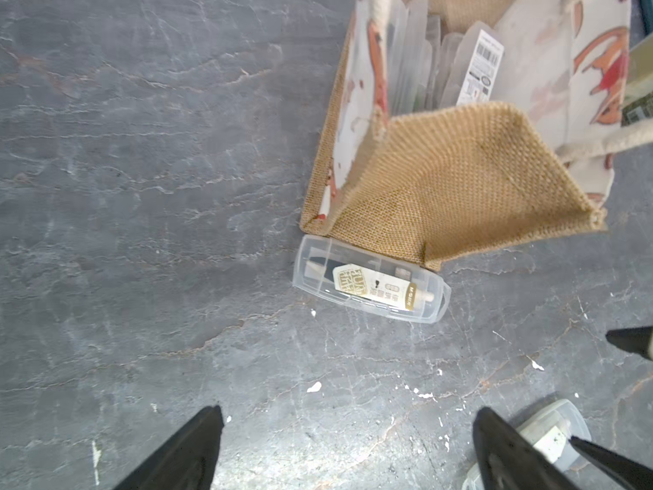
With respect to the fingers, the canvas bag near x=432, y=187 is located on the right.
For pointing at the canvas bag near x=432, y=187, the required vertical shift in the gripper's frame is up.
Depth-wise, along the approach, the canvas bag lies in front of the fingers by 13.3 cm.
